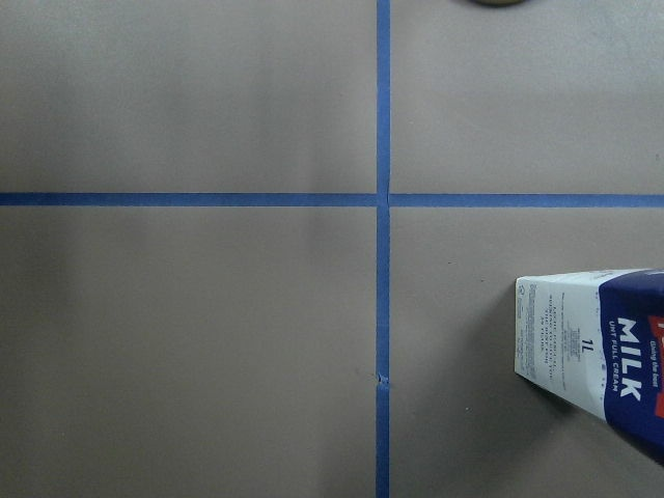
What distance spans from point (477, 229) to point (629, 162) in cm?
12.3

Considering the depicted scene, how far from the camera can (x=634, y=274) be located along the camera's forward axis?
0.775 feet

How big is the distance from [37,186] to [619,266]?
1.421 ft

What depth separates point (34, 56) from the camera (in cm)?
35.6

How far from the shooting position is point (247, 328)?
35.4 centimetres

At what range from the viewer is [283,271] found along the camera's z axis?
0.355 meters

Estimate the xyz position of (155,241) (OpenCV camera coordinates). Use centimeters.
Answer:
(-13.0, -0.8, 35.4)

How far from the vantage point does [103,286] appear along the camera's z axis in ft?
1.161

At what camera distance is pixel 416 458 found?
0.353m

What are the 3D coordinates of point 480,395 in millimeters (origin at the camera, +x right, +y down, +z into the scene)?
(109, 106, 354)

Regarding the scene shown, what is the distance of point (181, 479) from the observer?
352 millimetres

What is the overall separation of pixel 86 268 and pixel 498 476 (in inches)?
13.33

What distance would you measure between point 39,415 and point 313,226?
24.4 cm

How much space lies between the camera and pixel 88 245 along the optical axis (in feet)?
1.162

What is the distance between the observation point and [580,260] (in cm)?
35.5

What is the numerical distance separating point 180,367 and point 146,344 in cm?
3.0

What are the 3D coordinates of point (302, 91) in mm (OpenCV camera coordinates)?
(-22, -118, 356)

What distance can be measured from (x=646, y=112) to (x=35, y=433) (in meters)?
0.509
